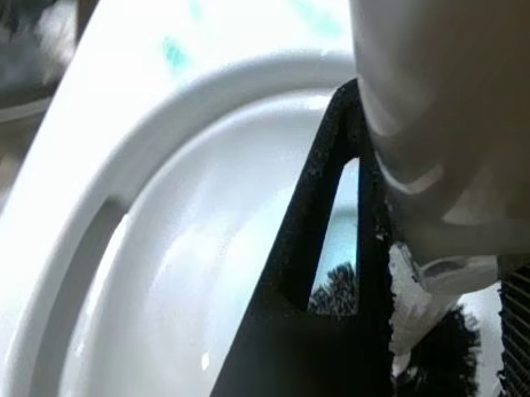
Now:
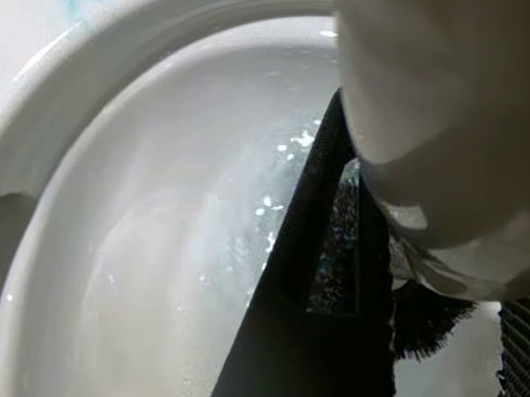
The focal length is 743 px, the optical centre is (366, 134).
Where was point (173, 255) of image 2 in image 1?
[219, 262]
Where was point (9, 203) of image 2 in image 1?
[110, 207]
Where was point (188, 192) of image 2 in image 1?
[236, 215]
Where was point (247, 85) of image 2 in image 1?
[287, 139]
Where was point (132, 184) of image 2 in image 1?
[197, 203]
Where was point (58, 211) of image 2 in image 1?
[145, 214]
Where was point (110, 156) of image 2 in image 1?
[184, 180]
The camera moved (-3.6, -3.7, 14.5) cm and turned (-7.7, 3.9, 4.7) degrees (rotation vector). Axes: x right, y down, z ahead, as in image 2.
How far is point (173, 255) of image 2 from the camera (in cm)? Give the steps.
Match in image 1: (219, 262)
Lens distortion: small
Corrected for the turn = (219, 262) rotated by (7.7, -3.9, -4.7) degrees = (175, 176)
Shift in y = 176 - 255 = -79 px
Pixels from centre = 176 - 134 = 42 px
Depth = (focal length * move down - pixels from centre * move ahead) / shift = (743 * (-3.7) - 42 * 14.5) / (-79) = (-2749.1 - 609) / (-79) = -3358.1 / (-79) = 42.5 cm
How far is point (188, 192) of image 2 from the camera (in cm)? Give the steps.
Match in image 1: (236, 215)
Lens distortion: small
Corrected for the turn = (236, 215) rotated by (7.7, -3.9, -4.7) degrees = (187, 128)
Shift in y = 128 - 192 = -64 px
Pixels from centre = 128 - 134 = -6 px
Depth = (focal length * move down - pixels from centre * move ahead) / shift = (743 * (-3.7) - (-6) * 14.5) / (-64) = (-2749.1 - (-87)) / (-64) = -2662.1 / (-64) = 41.6 cm
